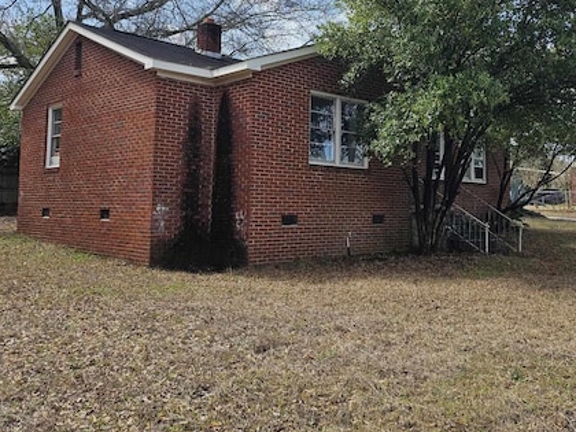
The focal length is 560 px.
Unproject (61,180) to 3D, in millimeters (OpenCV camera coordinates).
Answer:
(-4639, -754, 11700)

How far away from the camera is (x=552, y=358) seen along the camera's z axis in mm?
4305

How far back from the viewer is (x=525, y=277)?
8.47m

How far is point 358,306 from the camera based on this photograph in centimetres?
623

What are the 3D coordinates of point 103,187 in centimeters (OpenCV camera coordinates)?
(-332, -54, 1026)

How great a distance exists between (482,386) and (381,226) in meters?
7.41

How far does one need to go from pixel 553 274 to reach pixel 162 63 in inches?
280

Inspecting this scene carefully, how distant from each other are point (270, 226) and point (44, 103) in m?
6.71

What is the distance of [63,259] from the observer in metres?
9.47

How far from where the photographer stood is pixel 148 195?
912 cm

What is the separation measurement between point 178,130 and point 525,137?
21.6 feet

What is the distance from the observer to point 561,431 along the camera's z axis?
3.00 meters

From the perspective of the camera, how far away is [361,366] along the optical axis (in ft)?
13.5

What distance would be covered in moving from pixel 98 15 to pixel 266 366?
2189 cm

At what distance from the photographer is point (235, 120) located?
9373 mm

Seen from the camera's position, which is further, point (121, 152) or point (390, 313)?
point (121, 152)

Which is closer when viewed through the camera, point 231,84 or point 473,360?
point 473,360

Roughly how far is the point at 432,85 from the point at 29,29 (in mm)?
17319

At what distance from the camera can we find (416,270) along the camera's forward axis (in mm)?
9020

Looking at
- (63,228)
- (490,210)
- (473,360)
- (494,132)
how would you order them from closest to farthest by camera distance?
(473,360)
(494,132)
(63,228)
(490,210)

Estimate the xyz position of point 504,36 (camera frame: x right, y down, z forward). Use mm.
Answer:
(3359, -2794, 8273)

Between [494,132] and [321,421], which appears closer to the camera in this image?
[321,421]

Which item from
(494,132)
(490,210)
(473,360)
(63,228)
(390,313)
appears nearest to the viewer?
(473,360)
